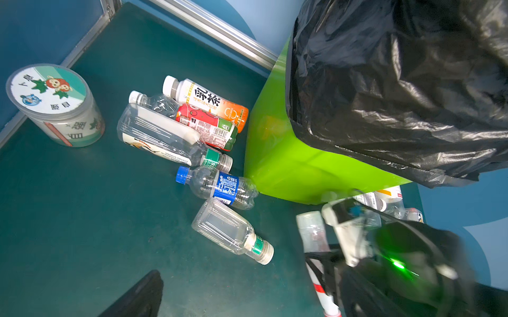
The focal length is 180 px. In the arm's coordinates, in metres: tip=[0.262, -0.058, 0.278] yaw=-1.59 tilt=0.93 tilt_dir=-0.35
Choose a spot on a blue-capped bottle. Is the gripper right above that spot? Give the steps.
Blue-capped bottle: pixel (217, 186)
Where the gripper would land: (189, 260)
Offset right in the picture ≈ 0.028 m
Offset up in the picture ≈ 0.115 m
Picture right, in the arm's axes = (cos(yaw), sin(yaw)) = (cos(-1.59), sin(-1.59)) = (-0.019, -1.000)
Picture up, in the arm's axes = (-sin(yaw), cos(yaw)) = (1.000, -0.019)
Move = offset right × picture right + offset up × picture up = 0.028 × (-0.019, -1.000) + 0.115 × (1.000, -0.019) = (0.114, -0.030) m
New position = tip + move = (0.262, -0.058) + (0.114, -0.030) = (0.376, -0.088) m
Distance to move = √(0.114² + (-0.030)²) = 0.118 m
Lined up (within 0.02 m)? 0.118 ≥ 0.02, so no
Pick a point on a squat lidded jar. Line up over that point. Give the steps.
Squat lidded jar: pixel (55, 104)
Where the gripper would land: (189, 260)
Offset right in the picture ≈ -0.207 m
Offset up in the picture ≈ 0.187 m
Picture right, in the arm's axes = (cos(yaw), sin(yaw)) = (cos(-1.59), sin(-1.59)) = (-0.019, -1.000)
Picture up, in the arm's axes = (-sin(yaw), cos(yaw)) = (1.000, -0.019)
Move = offset right × picture right + offset up × picture up = -0.207 × (-0.019, -1.000) + 0.187 × (1.000, -0.019) = (0.191, 0.203) m
New position = tip + move = (0.262, -0.058) + (0.191, 0.203) = (0.453, 0.145) m
Distance to move = √(0.191² + 0.203²) = 0.279 m
Lined up before the move (within 0.02 m)? 0.279 ≥ 0.02, so no
